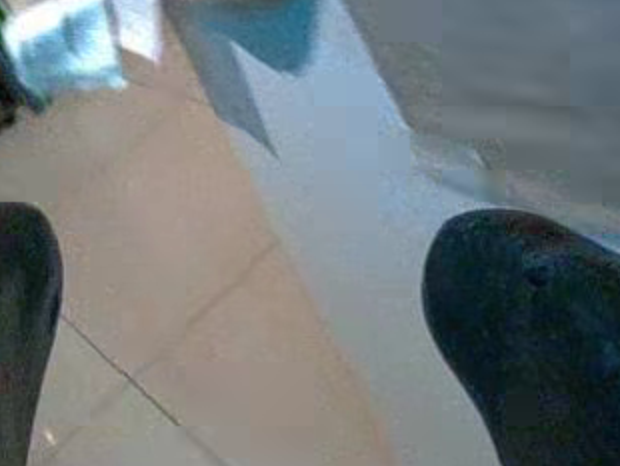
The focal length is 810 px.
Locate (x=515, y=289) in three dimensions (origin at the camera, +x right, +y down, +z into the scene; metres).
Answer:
(0.021, 0.006, 0.087)

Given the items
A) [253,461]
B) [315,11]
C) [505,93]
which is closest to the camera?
[505,93]

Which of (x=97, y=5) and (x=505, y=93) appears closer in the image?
(x=505, y=93)

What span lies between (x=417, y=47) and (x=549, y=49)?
6.8 centimetres

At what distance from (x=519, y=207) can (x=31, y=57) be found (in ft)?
1.054

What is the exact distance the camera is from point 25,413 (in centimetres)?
8.6

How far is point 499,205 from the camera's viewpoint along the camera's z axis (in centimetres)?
38.4

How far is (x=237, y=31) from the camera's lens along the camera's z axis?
456mm

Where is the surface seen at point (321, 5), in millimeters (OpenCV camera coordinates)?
(5, -108, 383)

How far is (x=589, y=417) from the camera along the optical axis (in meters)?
0.074

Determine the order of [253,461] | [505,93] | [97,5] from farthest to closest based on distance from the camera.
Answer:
[253,461] > [97,5] > [505,93]

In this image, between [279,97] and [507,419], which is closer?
[507,419]

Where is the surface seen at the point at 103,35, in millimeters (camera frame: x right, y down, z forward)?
(-133, -128, 503)

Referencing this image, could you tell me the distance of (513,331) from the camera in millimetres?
86

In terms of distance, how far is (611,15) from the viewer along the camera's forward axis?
0.819 feet

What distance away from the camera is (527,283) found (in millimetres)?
86

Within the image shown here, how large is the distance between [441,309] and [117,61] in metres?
0.449

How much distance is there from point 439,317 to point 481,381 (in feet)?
0.041

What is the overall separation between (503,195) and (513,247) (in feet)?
0.957

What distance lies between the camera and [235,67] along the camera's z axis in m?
0.490

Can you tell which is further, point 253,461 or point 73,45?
point 253,461

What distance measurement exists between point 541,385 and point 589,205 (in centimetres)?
26.6

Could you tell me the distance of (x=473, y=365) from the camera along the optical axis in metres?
0.097
